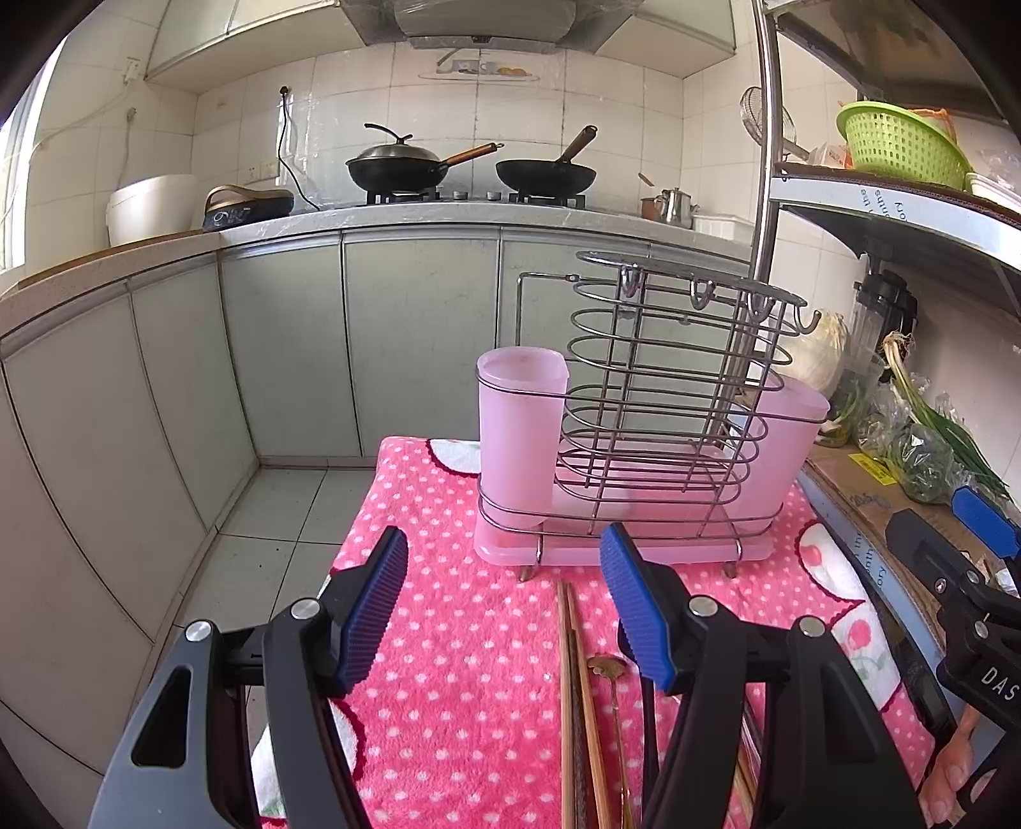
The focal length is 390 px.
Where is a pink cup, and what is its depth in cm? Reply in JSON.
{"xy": [519, 427], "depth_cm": 24.9}
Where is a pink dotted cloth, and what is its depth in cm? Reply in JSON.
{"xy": [455, 712], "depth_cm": 19.9}
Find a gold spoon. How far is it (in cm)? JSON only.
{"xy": [607, 666], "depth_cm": 22.9}
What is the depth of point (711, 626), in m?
0.067
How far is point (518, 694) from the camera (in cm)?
21.3
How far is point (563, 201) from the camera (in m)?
1.062
